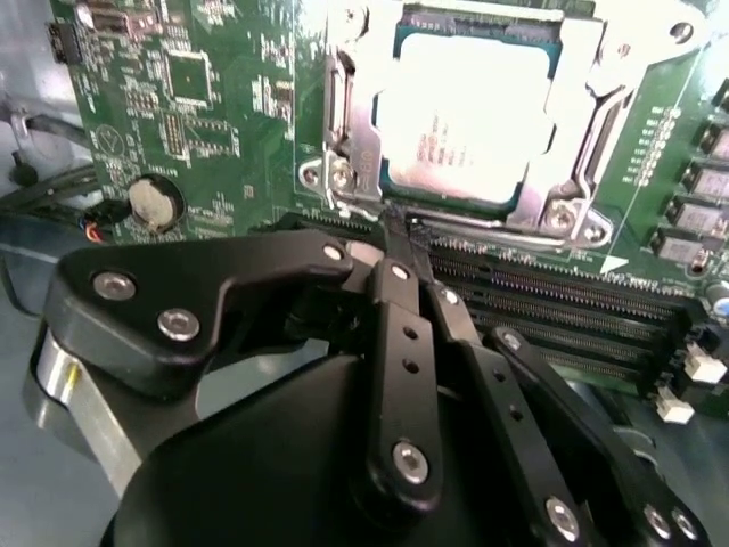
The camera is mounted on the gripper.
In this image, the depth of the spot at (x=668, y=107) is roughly 116 millimetres.
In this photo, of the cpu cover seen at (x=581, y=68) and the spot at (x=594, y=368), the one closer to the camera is the cpu cover seen at (x=581, y=68).
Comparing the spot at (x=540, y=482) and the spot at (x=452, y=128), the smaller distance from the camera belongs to the spot at (x=540, y=482).
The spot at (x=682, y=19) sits 106 millimetres from the camera.
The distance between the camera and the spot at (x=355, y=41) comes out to 124 millimetres.
